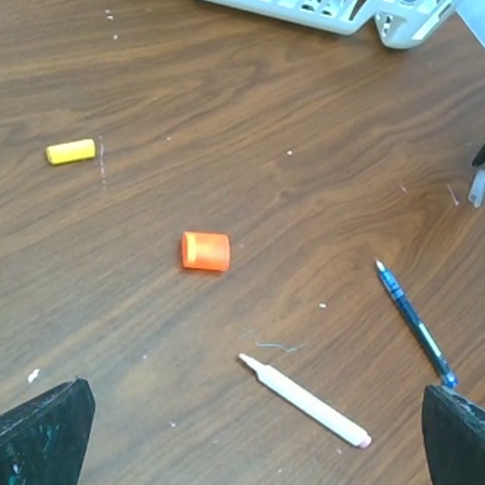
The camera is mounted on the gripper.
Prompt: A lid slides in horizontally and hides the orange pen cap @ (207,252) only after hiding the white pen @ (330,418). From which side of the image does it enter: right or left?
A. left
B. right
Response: B. right

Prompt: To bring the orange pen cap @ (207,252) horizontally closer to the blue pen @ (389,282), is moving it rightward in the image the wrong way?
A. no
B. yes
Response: A. no

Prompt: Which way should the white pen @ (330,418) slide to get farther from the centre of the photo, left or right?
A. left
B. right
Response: B. right

